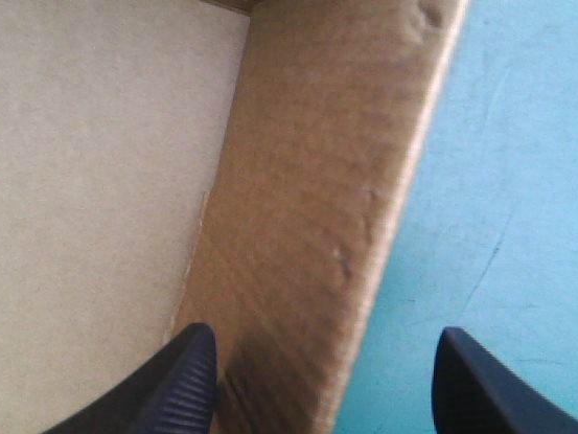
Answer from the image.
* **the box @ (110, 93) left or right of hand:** left
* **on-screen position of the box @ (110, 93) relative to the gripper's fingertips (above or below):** above
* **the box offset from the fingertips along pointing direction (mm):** 87
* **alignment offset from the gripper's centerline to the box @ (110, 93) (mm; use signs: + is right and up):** (-76, 52)
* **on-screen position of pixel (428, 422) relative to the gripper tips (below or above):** below
